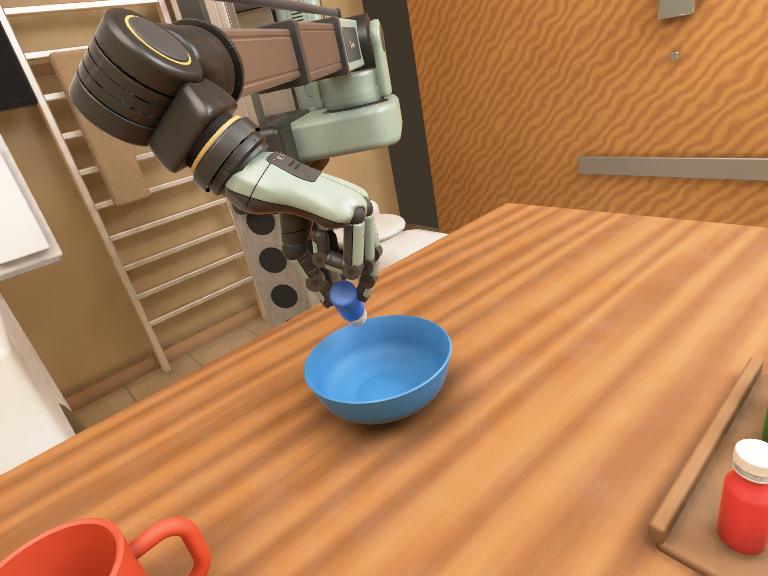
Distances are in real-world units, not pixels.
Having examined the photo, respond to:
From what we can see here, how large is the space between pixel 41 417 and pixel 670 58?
188.6 cm

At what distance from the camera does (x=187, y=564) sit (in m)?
0.359

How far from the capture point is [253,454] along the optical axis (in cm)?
45.4

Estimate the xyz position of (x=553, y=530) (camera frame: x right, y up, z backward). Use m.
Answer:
(0.119, -0.170, -0.329)

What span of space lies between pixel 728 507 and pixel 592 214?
2.119ft

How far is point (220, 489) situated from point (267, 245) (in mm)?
720

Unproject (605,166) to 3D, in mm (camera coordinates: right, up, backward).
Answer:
(844, 463, -1787)

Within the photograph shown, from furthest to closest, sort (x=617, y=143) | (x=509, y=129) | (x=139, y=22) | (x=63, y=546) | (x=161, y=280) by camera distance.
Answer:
(x=161, y=280), (x=509, y=129), (x=617, y=143), (x=139, y=22), (x=63, y=546)

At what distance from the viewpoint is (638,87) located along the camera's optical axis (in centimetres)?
160.6

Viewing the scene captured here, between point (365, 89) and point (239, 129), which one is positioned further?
point (365, 89)

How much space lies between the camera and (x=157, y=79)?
1.042 feet

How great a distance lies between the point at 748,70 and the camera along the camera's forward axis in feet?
4.517

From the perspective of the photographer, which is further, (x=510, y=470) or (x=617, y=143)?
(x=617, y=143)

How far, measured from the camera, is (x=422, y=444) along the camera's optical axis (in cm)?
42.4

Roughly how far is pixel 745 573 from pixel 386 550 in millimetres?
222

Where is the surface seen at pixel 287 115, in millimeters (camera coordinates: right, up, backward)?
(-236, 421, -1144)

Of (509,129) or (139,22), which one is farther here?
(509,129)

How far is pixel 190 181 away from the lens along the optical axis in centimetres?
206.9

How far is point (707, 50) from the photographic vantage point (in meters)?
1.427

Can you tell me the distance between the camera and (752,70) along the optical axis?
137.0 centimetres

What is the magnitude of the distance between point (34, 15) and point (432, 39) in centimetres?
155.9

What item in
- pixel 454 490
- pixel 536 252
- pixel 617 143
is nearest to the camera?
pixel 454 490

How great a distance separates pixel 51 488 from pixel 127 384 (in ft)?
6.232
